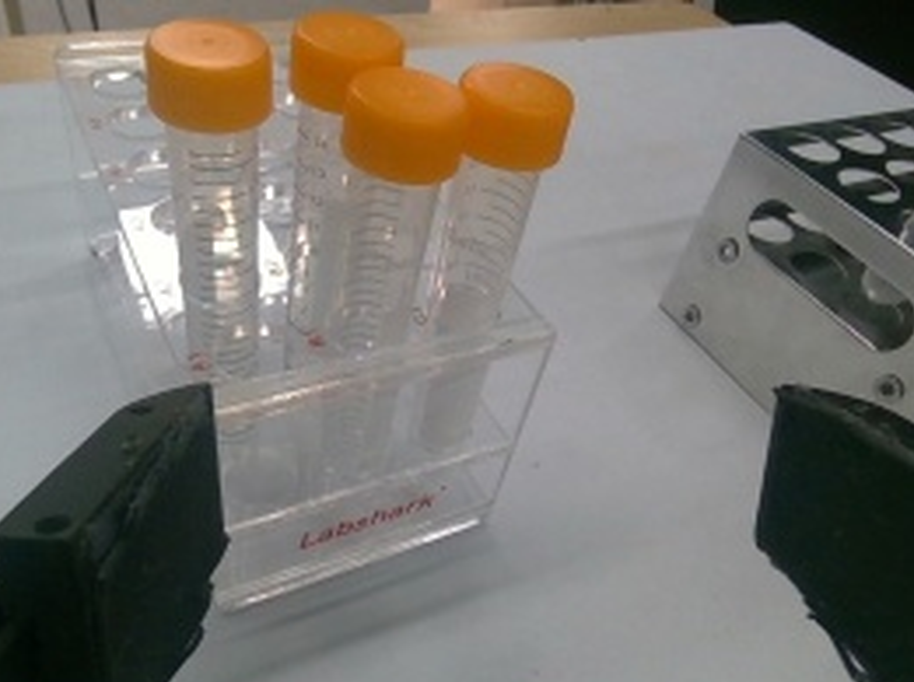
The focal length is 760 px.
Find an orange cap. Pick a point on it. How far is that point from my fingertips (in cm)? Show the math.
Where the fingertips would meet: pixel (482, 462), depth: about 11.2 cm
Orange cap: pixel (208, 71), depth: about 12.1 cm
Forward = object depth - fingertip depth = 12.1 - 11.2 = 0.9 cm
Right of the fingertips: about -4.3 cm
Down from the fingertips: about -6.2 cm
Total distance = sqrt(forward^2 + right^2 + down^2) = sqrt(0.9^2 + (-4.3)^2 + (-6.2)^2) = 7.6 cm
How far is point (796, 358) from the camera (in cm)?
25.0
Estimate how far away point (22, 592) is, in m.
0.07
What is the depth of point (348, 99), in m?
0.12
